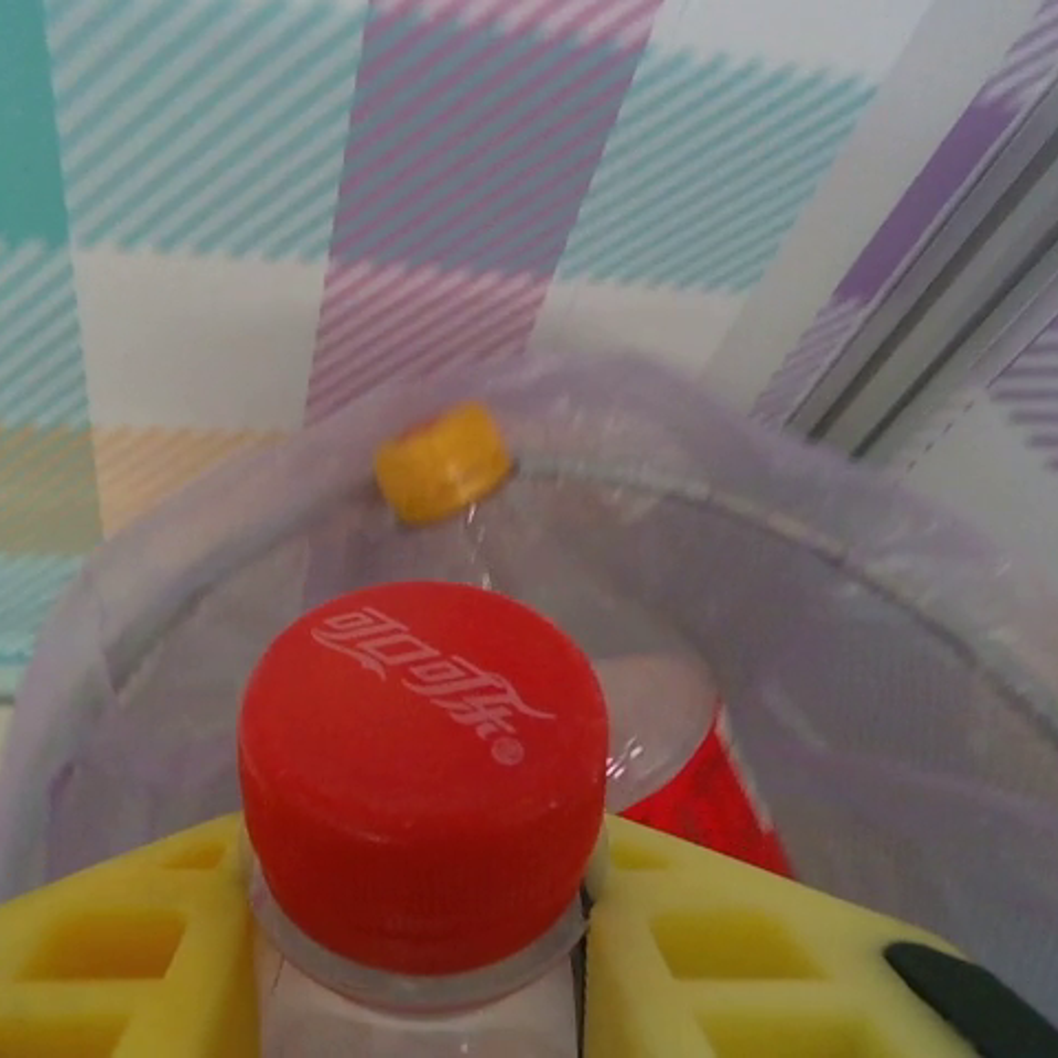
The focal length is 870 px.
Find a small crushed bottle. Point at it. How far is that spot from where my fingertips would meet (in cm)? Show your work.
Where the fingertips would meet: pixel (415, 858), depth ≈ 9.3 cm
Small crushed bottle: pixel (424, 721), depth ≈ 6.6 cm
Forward = object depth - fingertip depth = 6.6 - 9.3 = -2.7 cm
Right of the fingertips ≈ 0.0 cm
Down from the fingertips ≈ -2.1 cm
Total distance = √(forward² + right² + down²) = √((-2.7)² + 0.0² + (-2.1)²) = 3.4 cm
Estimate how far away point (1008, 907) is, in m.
0.217
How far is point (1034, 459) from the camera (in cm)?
33.8
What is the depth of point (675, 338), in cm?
36.8
